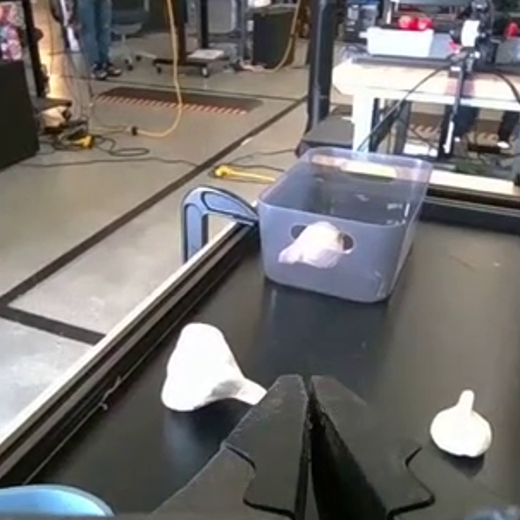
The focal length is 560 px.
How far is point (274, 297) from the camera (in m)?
0.516
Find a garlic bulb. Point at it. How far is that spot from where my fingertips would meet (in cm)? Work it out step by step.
Where the fingertips would meet: pixel (312, 405), depth: about 11.0 cm
Garlic bulb: pixel (460, 433), depth: about 34.7 cm
Forward = object depth - fingertip depth = 34.7 - 11.0 = 23.7 cm
Right of the fingertips: about 11.5 cm
Down from the fingertips: about 5.9 cm
Straight-line distance = sqrt(forward^2 + right^2 + down^2) = sqrt(23.7^2 + 11.5^2 + 5.9^2) = 27.0 cm
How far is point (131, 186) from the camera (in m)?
3.119
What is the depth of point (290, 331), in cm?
47.0
